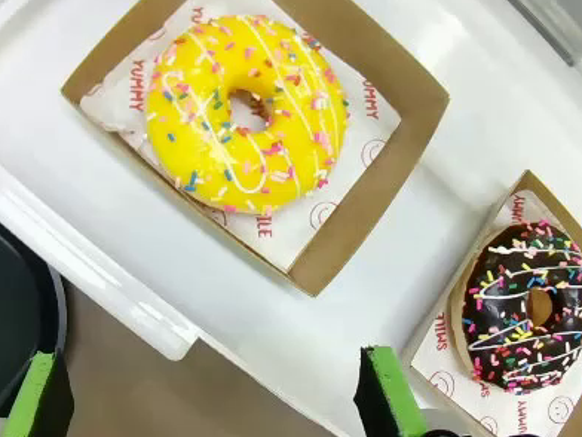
- Can you tell if the point at (89, 265) is closer to the camera than the sprinkled chocolate donut at (527, 306)?
- yes
- Please compare the point at (48, 237) and the point at (357, 110) and say which is nearer to the camera.
- the point at (48, 237)
- Could you check if the yellow donut at (245, 113) is closer to the camera than 50 cm?
- yes
- In this photo, does the point at (116, 161) lie less than 20 cm from the point the shot was taken from?
- no
- Distance of the point at (116, 161) relative to the yellow donut at (245, 113)?
- 6.5 cm
- Check: the point at (89, 125) nearer than 50 cm to camera?
- yes
- I'm wondering how far the point at (357, 110) is from the sprinkled chocolate donut at (527, 306).
- 13.6 cm
- Tell me the distance from the viewpoint to the point at (504, 271).
- 25.7 cm
